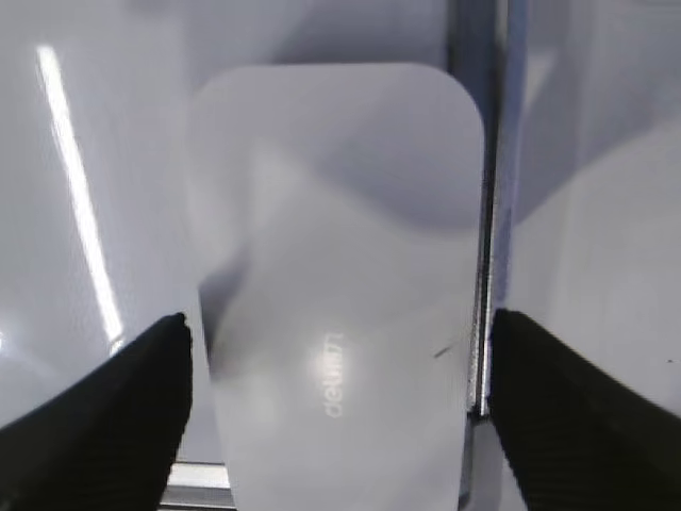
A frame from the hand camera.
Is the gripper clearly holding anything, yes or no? Unclear
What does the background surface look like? It is a smooth, glossy, pale grey surface with a metallic strip running along it.
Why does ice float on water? Ice is less dense than liquid water because water expands when it freezes.
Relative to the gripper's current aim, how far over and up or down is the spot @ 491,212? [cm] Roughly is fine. 4 right; 2 up
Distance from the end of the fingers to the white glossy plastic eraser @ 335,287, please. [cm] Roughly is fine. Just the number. 2
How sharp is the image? Somewhat blurry
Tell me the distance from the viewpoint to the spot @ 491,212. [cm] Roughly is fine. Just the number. 13
